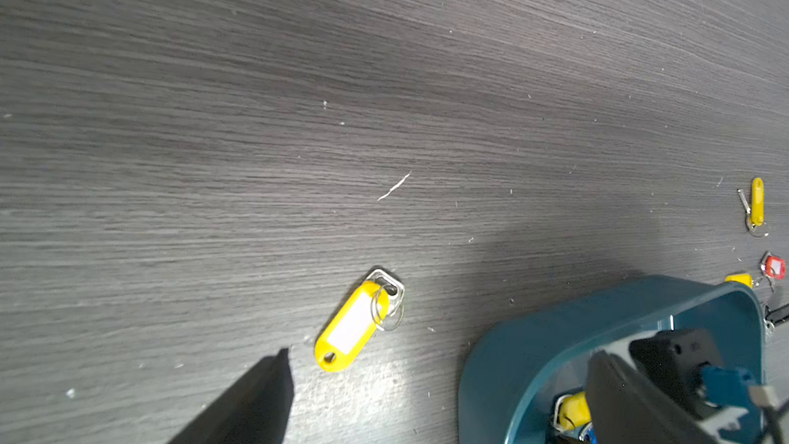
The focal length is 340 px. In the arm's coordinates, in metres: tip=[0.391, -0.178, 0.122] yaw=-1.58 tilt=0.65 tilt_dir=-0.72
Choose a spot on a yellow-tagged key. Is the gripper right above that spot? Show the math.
Yellow-tagged key: pixel (371, 309)
Where the gripper would land: (347, 283)
Offset right in the image ≈ 0.011 m
Offset up in the image ≈ -0.014 m
Image right, in the arm's axes = (cos(yaw), sin(yaw)) = (cos(-1.58), sin(-1.58)) = (-0.009, -1.000)
Image up, in the arm's axes = (-sin(yaw), cos(yaw)) = (1.000, -0.009)
Move = offset right × image right + offset up × image up = 0.011 × (-0.009, -1.000) + (-0.014) × (1.000, -0.009) = (-0.014, -0.011) m
Target = tip + move = (0.391, -0.178) + (-0.014, -0.011) = (0.377, -0.189) m
Distance to move = √((-0.014)² + (-0.011)²) = 0.018 m
Lined up (within 0.02 m)? 0.018 < 0.02, so yes
